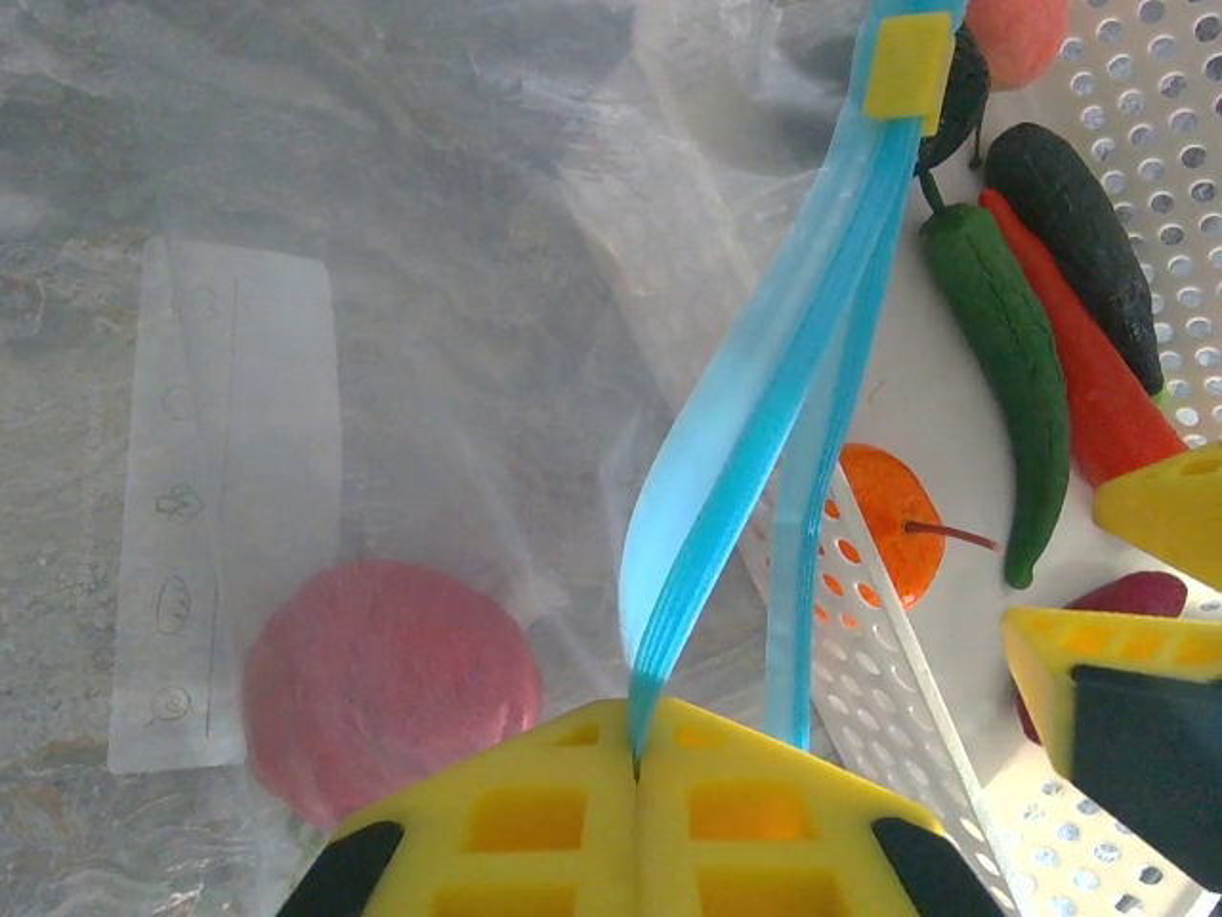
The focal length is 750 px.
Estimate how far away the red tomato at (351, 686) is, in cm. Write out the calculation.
Actual span ≈ 7.9 cm
Opposite edges: (247, 739), (504, 610)
Span in the image = √((504 - 247)² + (739 - 610)²) = 288 px
Distance from the camera = focal length × actual span / span in the image = 750 × 7.9 / 288 = 20.6 cm
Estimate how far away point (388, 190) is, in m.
0.218
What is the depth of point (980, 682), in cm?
32.3
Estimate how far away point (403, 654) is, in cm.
22.0
